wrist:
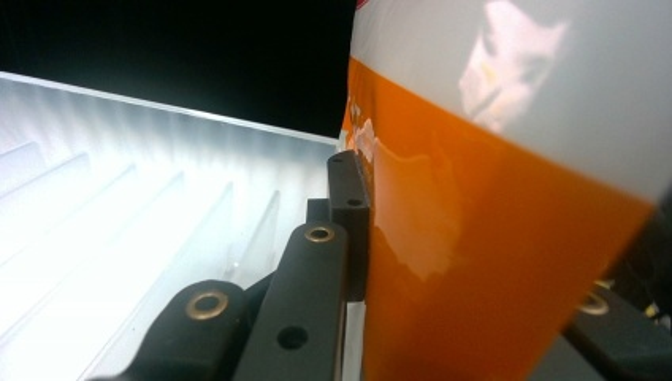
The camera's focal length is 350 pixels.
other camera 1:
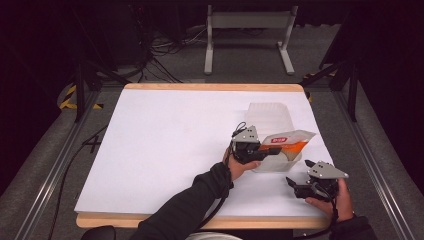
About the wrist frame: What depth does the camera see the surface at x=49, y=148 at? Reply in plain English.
I'd estimate 0.189 metres.
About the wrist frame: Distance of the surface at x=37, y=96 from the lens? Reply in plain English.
Estimated at 0.182 metres.
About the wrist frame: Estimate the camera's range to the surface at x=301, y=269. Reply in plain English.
The depth is 0.067 metres.
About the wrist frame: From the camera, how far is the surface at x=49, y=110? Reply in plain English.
Its depth is about 0.184 metres.
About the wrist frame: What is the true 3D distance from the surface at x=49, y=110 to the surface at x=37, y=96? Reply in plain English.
About 0.009 metres apart.
